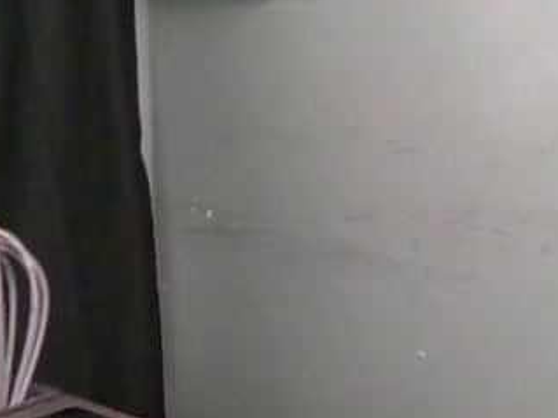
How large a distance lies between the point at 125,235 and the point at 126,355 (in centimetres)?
16.9

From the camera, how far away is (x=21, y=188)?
91.7 cm

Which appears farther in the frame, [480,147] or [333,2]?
[333,2]

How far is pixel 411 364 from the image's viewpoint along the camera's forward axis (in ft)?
2.584

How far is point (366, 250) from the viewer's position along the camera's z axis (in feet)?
2.659

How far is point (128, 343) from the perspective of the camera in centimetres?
96.6

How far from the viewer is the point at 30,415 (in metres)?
0.308

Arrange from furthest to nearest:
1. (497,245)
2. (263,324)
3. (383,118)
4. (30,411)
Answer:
1. (263,324)
2. (383,118)
3. (497,245)
4. (30,411)

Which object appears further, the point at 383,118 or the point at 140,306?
the point at 140,306

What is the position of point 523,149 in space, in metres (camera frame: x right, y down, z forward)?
(0.250, -0.061, 0.696)

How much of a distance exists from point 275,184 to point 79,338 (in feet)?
1.178

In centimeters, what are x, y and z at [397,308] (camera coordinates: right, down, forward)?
(13.9, 11.7, 79.3)

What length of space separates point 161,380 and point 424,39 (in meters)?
0.590

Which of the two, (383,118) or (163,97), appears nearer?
(383,118)

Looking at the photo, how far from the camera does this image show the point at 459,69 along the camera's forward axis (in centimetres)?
72.9

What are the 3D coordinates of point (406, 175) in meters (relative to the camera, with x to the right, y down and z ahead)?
(0.144, -0.037, 0.773)

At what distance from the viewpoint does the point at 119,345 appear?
0.967 meters

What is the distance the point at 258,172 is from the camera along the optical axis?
0.891m

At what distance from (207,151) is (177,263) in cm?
16.6

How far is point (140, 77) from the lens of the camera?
3.186 feet

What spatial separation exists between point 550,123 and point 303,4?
0.322 meters

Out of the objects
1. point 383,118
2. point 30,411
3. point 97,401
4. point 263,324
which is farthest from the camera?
point 97,401

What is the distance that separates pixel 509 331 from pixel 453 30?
1.061 feet
